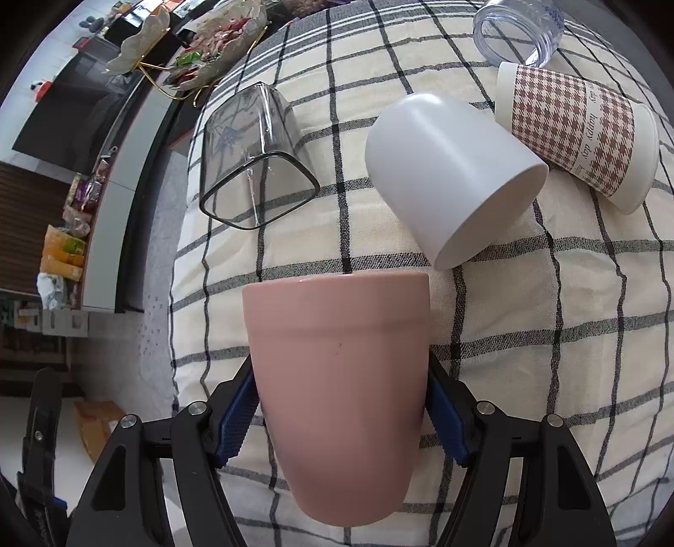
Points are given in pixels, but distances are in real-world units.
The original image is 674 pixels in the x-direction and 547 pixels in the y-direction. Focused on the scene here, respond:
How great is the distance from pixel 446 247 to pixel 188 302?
206 mm

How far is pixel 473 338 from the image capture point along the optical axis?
11.6cm

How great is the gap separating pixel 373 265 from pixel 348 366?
7.9 cm

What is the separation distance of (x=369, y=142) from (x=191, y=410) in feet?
0.41

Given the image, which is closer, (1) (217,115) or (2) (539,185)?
(2) (539,185)

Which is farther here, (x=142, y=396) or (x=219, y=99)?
(x=142, y=396)

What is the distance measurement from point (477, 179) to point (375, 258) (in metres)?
0.08

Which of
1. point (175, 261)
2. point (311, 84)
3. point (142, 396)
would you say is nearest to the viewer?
point (311, 84)

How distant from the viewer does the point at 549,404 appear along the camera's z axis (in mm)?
93

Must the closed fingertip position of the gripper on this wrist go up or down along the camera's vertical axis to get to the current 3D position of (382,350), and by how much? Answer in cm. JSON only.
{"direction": "up", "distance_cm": 1.9}

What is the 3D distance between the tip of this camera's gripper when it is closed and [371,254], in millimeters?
60

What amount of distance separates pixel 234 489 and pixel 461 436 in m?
0.20

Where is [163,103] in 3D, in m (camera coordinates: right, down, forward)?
(-1.150, -1.207, 1.048)

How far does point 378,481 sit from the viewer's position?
0.256 feet

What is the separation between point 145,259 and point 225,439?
1507mm

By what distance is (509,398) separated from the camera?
0.339 ft

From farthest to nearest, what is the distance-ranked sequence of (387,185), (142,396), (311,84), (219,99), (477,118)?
(142,396)
(219,99)
(311,84)
(387,185)
(477,118)

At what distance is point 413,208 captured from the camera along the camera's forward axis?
8.7 centimetres

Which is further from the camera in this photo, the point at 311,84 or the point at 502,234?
the point at 311,84

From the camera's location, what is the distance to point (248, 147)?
0.12m

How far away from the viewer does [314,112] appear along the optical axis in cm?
17.2

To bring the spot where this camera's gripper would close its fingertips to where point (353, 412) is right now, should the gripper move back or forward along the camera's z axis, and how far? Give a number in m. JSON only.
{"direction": "back", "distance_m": 0.056}

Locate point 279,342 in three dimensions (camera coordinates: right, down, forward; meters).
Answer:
(-0.019, 0.016, 0.076)

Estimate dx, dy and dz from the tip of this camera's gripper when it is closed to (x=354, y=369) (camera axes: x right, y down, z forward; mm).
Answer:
(3, -14, -57)

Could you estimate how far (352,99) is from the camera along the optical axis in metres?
0.16

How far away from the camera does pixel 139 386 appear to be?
1069 millimetres

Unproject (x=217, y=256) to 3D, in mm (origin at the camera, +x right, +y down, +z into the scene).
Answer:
(-97, -26, 188)
